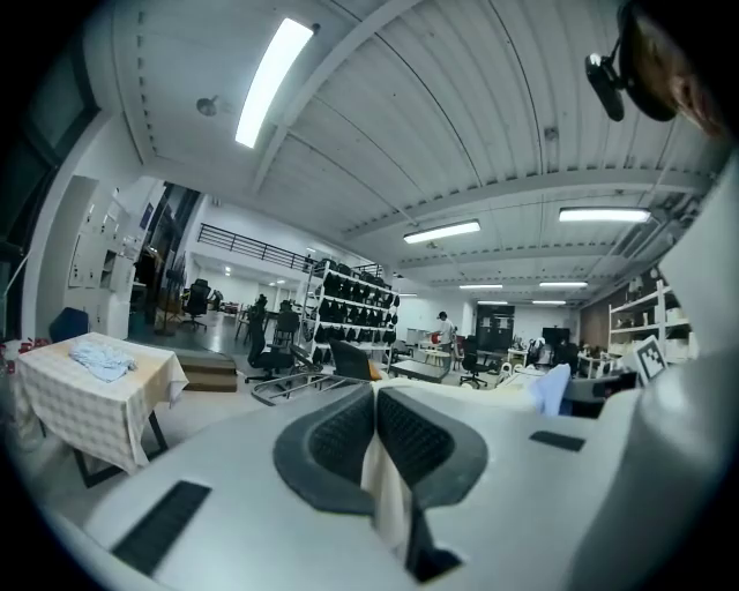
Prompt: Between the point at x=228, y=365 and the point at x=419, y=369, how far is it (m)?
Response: 2.72 meters

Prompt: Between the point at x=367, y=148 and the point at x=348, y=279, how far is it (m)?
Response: 2.03 meters

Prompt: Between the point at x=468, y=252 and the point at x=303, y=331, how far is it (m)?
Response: 3.81 meters

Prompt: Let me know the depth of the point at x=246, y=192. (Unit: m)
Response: 2.17 meters

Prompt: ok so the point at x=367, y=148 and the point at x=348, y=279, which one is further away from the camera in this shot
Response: the point at x=348, y=279

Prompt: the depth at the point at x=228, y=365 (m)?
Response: 2.03 meters

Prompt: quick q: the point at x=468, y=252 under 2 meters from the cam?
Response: no

